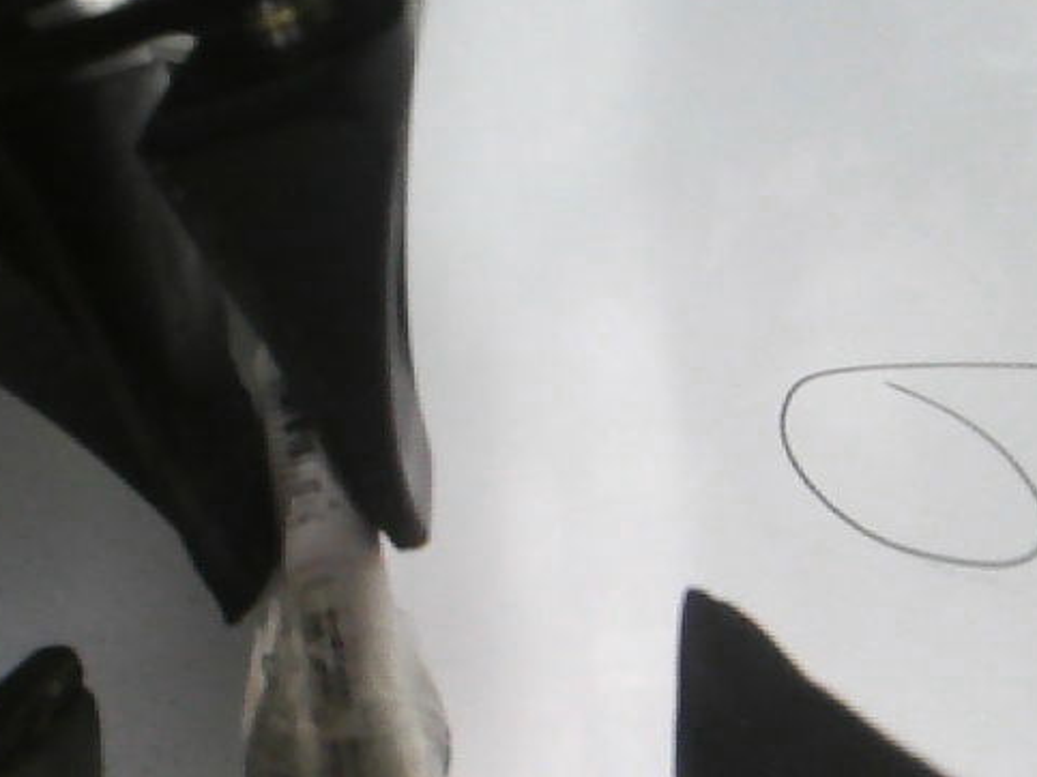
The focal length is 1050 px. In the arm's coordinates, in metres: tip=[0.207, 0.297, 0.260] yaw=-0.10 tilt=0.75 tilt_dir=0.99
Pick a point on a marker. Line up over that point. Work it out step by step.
Marker: at (329, 692)
Where the gripper would land: (344, 722)
Gap right in the image ≈ -0.002 m
Gap up in the image ≈ 0.004 m
Image right, in the arm's axes = (cos(yaw), sin(yaw)) = (cos(-0.10), sin(-0.10)) = (0.995, -0.100)
Image up, in the arm's axes = (-sin(yaw), cos(yaw)) = (0.100, 0.995)
Move = gap right * image right + gap up * image up = -0.002 * (0.995, -0.100) + 0.004 * (0.100, 0.995) = (-0.002, 0.004) m
Goal = tip + move = (0.207, 0.297) + (-0.002, 0.004) = (0.205, 0.301) m
Length of the move = sqrt((-0.002)^2 + 0.004^2) = 0.004 m
Lined up to begin with (within 0.02 m)? 0.004 < 0.02, so yes
